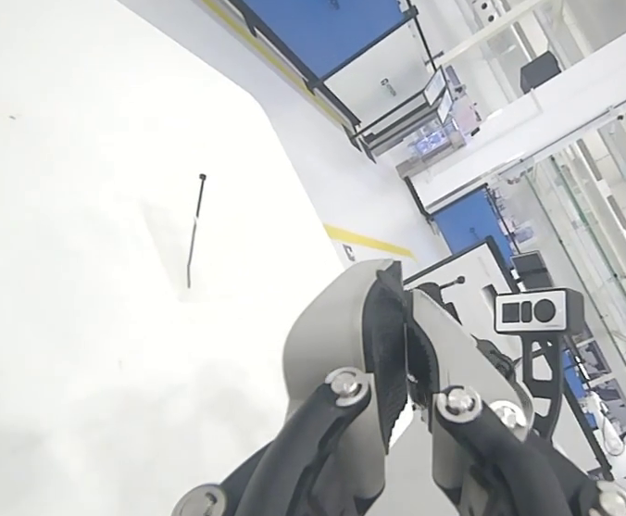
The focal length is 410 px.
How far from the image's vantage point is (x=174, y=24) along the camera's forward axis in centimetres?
164.4

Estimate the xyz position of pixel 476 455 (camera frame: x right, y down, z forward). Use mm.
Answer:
(32, 38, 73)

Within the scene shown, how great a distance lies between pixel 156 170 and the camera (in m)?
0.41

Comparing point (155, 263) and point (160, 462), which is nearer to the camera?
point (160, 462)

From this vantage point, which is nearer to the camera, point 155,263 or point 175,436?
point 175,436

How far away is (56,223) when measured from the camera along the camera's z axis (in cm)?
30.1

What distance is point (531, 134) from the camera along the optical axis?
2634 millimetres

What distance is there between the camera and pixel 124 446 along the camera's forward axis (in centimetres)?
26.3

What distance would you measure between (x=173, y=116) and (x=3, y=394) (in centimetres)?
31.6

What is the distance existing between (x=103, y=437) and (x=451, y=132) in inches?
129.84

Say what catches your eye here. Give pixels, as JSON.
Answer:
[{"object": "loose tie", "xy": [194, 225]}]

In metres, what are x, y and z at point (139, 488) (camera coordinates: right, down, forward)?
(-0.093, 0.132, 0.257)

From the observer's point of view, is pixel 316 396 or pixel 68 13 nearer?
pixel 316 396

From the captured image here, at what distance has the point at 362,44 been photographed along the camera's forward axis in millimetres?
2450

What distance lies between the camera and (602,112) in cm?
233.0

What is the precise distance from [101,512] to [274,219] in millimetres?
360

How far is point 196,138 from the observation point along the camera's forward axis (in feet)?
1.59

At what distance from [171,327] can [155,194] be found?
123 mm
